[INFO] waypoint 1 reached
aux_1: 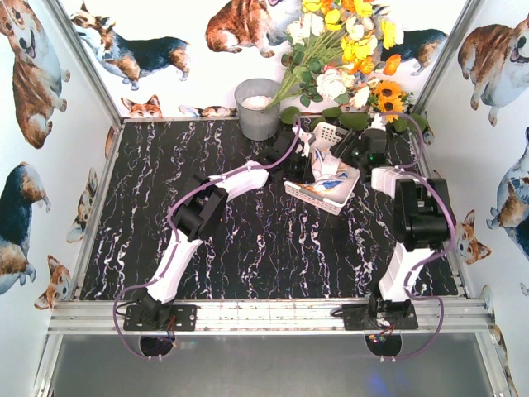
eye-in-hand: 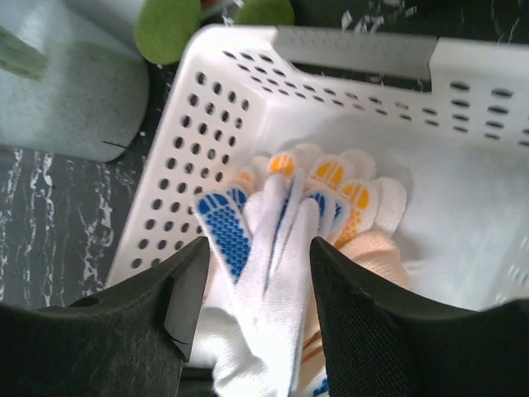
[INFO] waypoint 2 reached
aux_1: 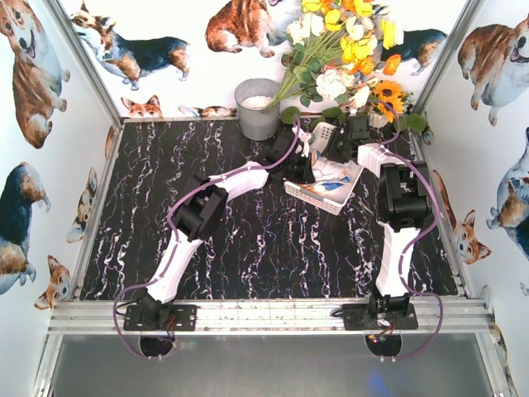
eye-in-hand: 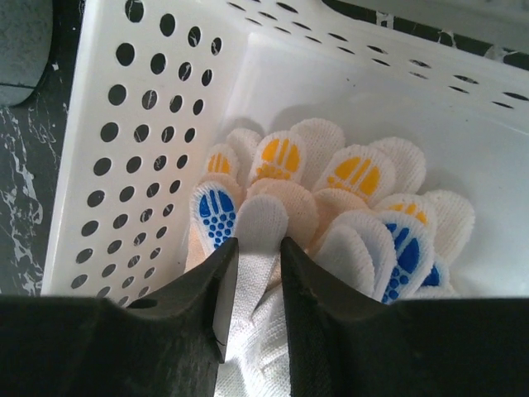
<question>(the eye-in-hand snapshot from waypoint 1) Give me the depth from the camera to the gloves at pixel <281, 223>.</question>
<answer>0.183 metres</answer>
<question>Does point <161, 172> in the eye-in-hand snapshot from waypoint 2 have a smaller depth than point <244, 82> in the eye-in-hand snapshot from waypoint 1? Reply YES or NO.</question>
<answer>YES</answer>
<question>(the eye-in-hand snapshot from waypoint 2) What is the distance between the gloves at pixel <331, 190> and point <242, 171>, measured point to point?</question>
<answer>0.052 metres</answer>
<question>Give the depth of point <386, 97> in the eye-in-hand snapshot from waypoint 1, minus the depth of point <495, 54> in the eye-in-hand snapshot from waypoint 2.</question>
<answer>0.094 metres</answer>
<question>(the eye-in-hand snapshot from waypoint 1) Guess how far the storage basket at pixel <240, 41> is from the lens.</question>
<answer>0.183 metres</answer>
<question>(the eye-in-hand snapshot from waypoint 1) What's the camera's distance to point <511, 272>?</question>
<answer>0.164 metres</answer>
